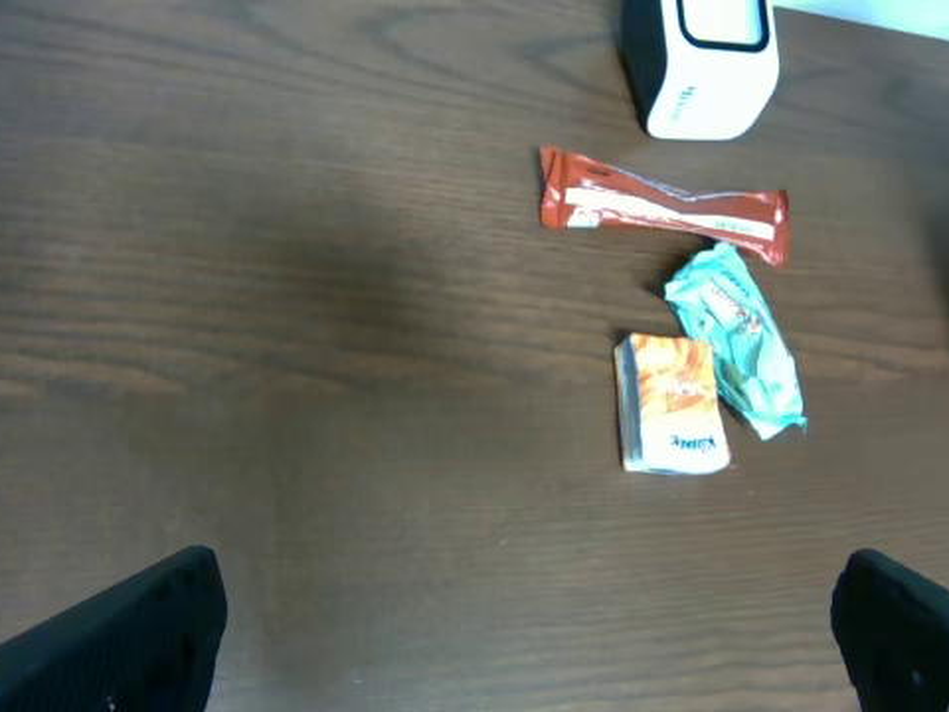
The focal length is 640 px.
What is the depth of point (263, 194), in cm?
35.2
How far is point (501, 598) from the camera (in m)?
0.31
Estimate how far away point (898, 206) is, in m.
0.50
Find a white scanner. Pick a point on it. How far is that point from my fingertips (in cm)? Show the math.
Where the fingertips would meet: pixel (523, 584), depth: about 9.5 cm
White scanner: pixel (696, 42), depth: about 40.3 cm
Ahead = object depth - fingertip depth = 40.3 - 9.5 = 30.8 cm
Right of the fingertips: about 10.7 cm
Down from the fingertips: about -23.3 cm
Distance = sqrt(ahead^2 + right^2 + down^2) = sqrt(30.8^2 + 10.7^2 + (-23.3)^2) = 40.1 cm
